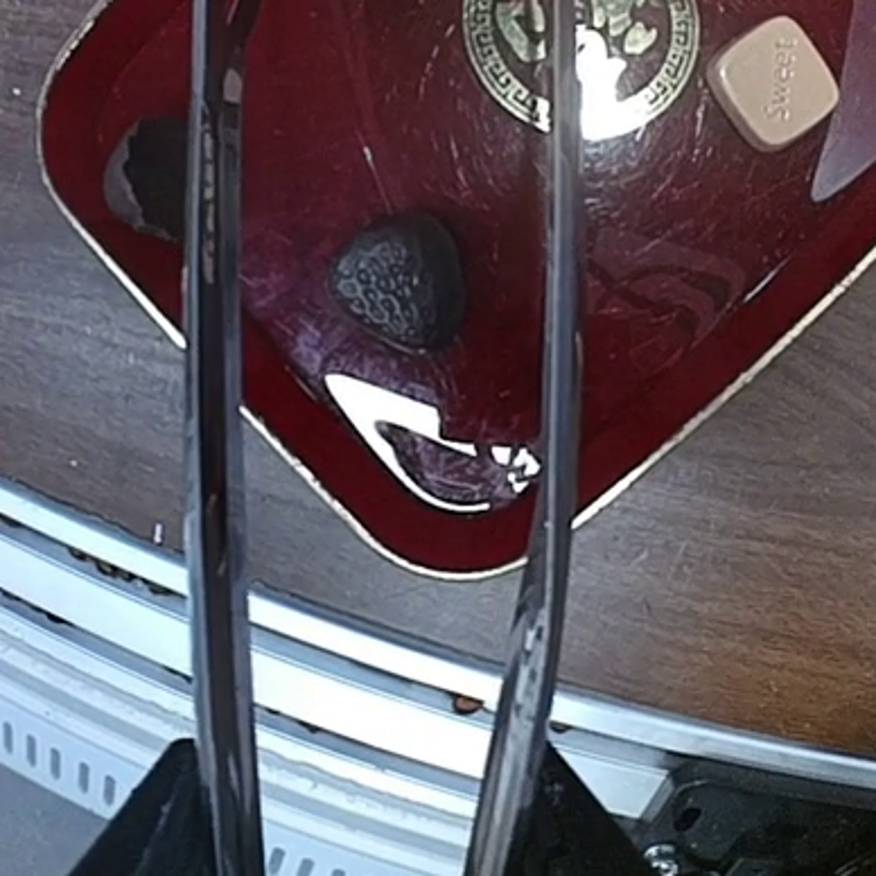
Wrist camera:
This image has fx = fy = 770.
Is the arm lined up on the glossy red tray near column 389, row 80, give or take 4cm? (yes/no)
no
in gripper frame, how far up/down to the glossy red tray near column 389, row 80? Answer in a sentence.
Go 7.9cm up.
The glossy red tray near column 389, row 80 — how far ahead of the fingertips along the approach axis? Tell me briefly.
Around 12.2cm to go.
